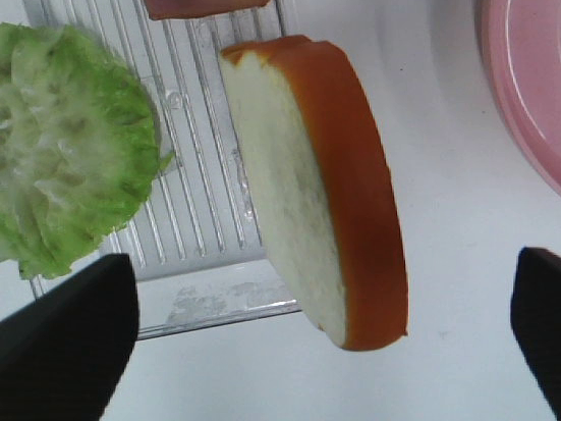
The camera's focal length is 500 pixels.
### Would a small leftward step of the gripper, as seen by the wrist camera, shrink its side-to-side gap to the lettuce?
yes

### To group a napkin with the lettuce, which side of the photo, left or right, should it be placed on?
left

